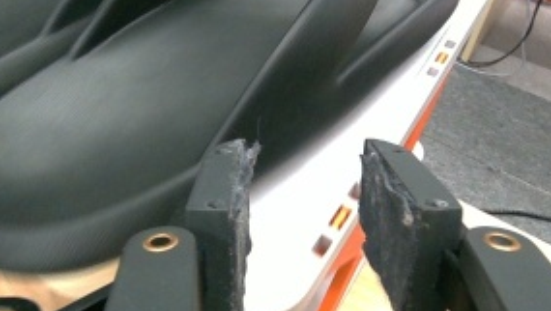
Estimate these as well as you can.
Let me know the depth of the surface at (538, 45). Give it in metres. 1.559
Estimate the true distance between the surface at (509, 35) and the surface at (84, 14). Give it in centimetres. 174.3
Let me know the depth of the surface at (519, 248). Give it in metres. 0.067
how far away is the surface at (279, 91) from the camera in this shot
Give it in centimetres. 15.2
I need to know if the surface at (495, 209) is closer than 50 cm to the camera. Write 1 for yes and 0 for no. 0
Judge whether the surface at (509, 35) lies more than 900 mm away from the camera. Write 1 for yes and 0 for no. 1
